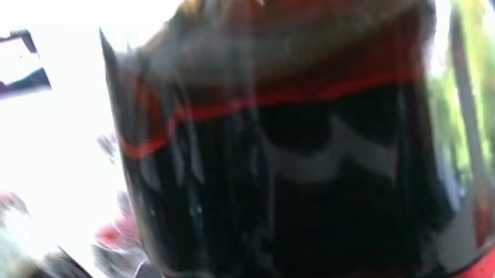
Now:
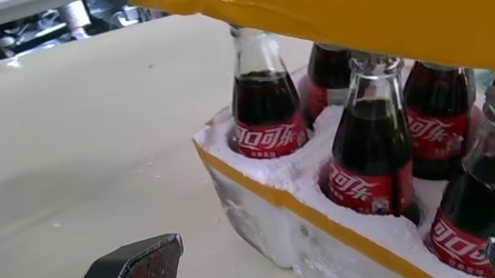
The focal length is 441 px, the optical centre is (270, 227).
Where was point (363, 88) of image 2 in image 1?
out of view
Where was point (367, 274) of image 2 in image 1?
out of view
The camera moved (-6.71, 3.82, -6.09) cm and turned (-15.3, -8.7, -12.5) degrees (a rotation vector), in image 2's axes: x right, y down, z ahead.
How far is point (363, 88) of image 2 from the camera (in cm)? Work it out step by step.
In image 1: out of view, so can't triangulate
Estimated depth ≈ 22.8 cm
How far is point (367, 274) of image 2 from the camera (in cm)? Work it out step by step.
In image 1: out of view, so can't triangulate
Estimated depth ≈ 25.3 cm
